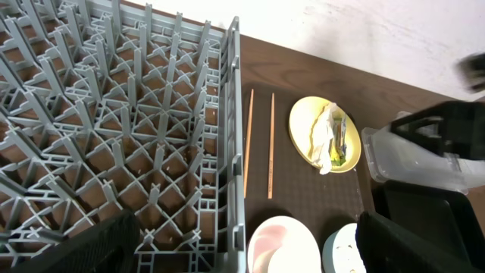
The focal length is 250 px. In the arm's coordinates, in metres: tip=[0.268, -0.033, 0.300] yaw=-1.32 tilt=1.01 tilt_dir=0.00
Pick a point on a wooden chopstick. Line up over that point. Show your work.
Wooden chopstick: pixel (250, 117)
Going straight down, the gripper lands at: (164, 259)
Gap right in the picture: about 0.128 m
Gap up in the picture: about 0.262 m
Picture right, in the arm's axes = (cos(yaw), sin(yaw)) = (cos(-1.32), sin(-1.32)) = (0.248, -0.969)
Picture up, in the arm's axes = (-sin(yaw), cos(yaw)) = (0.969, 0.248)
Move = gap right * picture right + gap up * picture up = 0.128 * (0.248, -0.969) + 0.262 * (0.969, 0.248) = (0.286, -0.059) m
Goal = tip + move = (0.268, -0.033) + (0.286, -0.059) = (0.554, -0.092) m
Length of the move = sqrt(0.286^2 + (-0.059)^2) = 0.292 m
Already lined up (within 0.02 m)? 0.292 >= 0.02, so no
